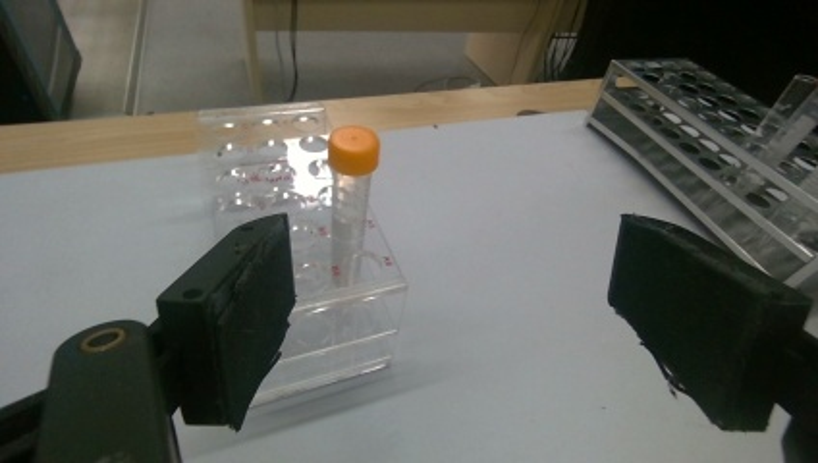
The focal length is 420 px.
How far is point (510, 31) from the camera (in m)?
1.643
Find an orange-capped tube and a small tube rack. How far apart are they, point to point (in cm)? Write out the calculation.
Orange-capped tube: pixel (354, 139), depth ≈ 16.6 cm
Small tube rack: pixel (672, 112), depth ≈ 38.9 cm
Gap in the image plane ≈ 27.9 cm
Depth gap = 38.9 - 16.6 = 22.3 cm
Straight-line distance = sqrt(gap in the image plane^2 + depth gap^2) = sqrt(27.9^2 + 22.3^2) = 35.7 cm
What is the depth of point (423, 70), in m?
2.083
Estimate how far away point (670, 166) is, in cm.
37.8
